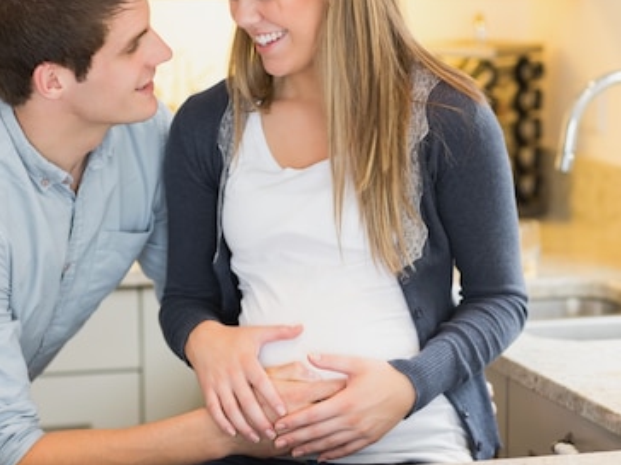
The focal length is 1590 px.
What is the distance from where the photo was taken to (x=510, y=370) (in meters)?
2.27

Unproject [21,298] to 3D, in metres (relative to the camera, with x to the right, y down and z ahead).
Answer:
(-0.37, 0.09, 2.04)

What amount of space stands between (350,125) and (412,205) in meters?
0.13

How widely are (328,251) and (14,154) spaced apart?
0.42m

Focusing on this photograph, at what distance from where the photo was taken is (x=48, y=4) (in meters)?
1.96

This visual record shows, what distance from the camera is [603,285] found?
2.93 metres

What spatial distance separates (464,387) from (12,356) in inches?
22.9

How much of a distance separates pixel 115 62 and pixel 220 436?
0.49 m

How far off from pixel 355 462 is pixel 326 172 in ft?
1.22

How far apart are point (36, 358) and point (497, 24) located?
73.6 inches

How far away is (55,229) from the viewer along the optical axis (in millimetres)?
2061

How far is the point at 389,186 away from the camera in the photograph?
2.01 metres

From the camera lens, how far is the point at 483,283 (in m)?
2.06

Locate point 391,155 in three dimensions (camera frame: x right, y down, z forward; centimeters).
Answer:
(10, -10, 201)

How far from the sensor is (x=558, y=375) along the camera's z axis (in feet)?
7.13

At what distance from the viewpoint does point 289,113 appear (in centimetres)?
211

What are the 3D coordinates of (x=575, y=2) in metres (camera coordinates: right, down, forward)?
(0.58, -0.50, 3.47)

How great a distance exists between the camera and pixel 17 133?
2.02 m
